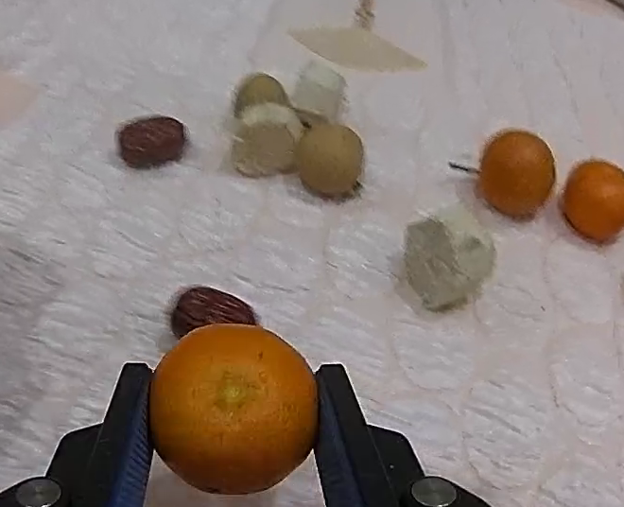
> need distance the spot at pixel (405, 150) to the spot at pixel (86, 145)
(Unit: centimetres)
13.9cm
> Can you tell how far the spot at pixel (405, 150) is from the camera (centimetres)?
24.8cm
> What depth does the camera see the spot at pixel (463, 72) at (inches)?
11.7in
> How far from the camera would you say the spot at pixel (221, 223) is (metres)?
0.213m
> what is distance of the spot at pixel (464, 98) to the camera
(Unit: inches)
11.0in
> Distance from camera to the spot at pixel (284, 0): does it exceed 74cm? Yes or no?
no
